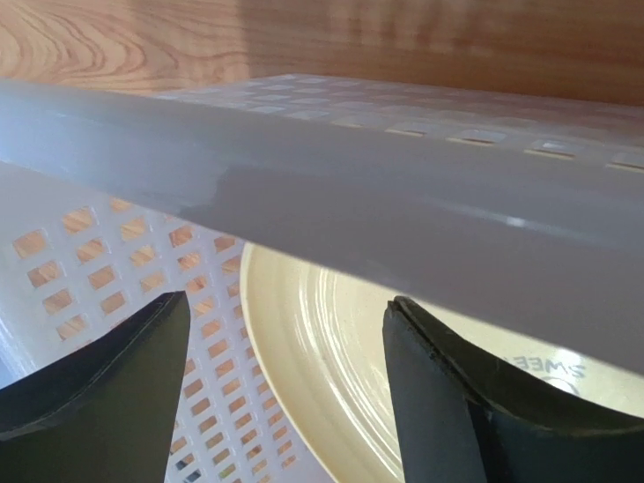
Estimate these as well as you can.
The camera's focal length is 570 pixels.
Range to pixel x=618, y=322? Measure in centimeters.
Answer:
Looking through the camera, pixel x=618, y=322 is about 6.5 cm away.
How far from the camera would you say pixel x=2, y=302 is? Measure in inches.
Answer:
The distance between the lens and pixel x=2, y=302 is 6.4 in.
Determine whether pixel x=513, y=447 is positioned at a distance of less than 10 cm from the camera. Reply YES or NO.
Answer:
YES
